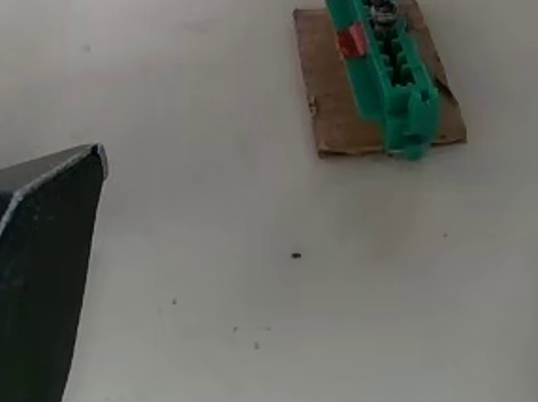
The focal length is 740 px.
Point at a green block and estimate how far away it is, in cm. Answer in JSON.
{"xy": [395, 87], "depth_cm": 12.8}
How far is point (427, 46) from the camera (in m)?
0.15
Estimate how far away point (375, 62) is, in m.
0.13
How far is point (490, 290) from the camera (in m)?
0.12
